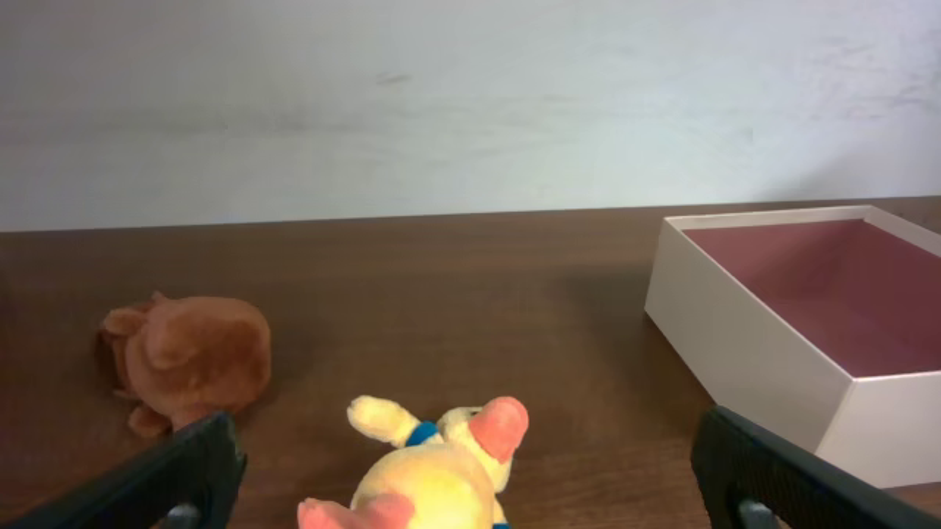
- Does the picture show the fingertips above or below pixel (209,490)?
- The fingertips appear above pixel (209,490) in the picture.
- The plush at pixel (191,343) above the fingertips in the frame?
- Yes.
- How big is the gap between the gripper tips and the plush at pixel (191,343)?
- About 259 millimetres from the plush at pixel (191,343).
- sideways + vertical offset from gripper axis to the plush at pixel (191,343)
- It's 171 millimetres to the left and 98 millimetres down in the gripper's frame.
